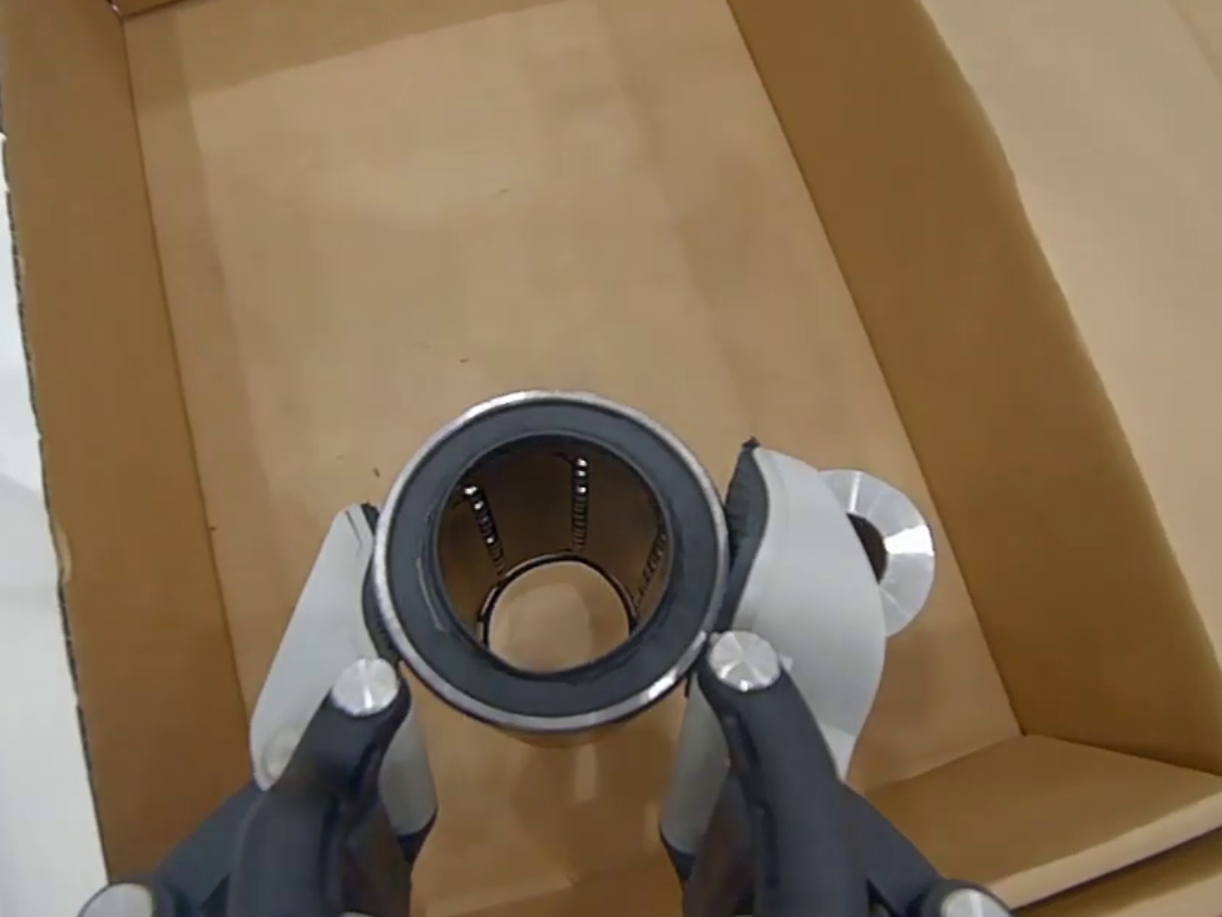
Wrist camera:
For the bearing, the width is 52 millimetres.
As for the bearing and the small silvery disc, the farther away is the small silvery disc.
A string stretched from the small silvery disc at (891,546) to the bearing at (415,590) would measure 101 millimetres.
